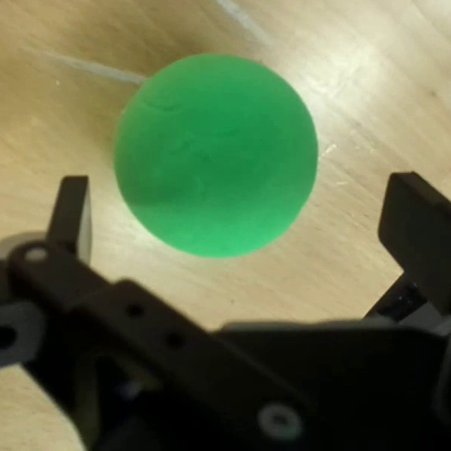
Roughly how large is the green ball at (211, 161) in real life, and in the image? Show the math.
Physical size ~ 5.9 cm
Edges: (160, 239), (272, 71)
Apparent size = sqrt((272 - 160)**2 + (239 - 71)**2) = 202 px
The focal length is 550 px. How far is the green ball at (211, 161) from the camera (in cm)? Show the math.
Depth = focal length * physical size / apparent size = 550 * 5.9 / 202 = 16.1 cm
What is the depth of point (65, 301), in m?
0.096
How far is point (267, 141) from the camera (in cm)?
15.0
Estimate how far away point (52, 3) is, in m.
0.175
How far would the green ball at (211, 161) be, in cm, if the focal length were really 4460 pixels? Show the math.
Depth = focal length * physical size / apparent size = 4460 * 5.9 / 202 = 130.3 cm
